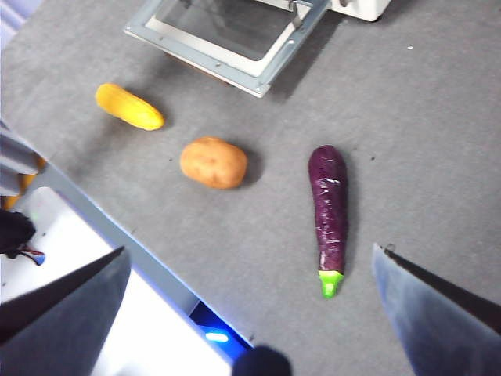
**How far must the end effector move forward until its tips are level with the eggplant? Answer in centimeters.**
23.0

**I'm aiming for the eggplant: left or right from here?**
right

**Would you say the potato is left or right of the gripper?**
left

**How far forward until the jaws are level with the potato? Answer in centimeters.**
29.3

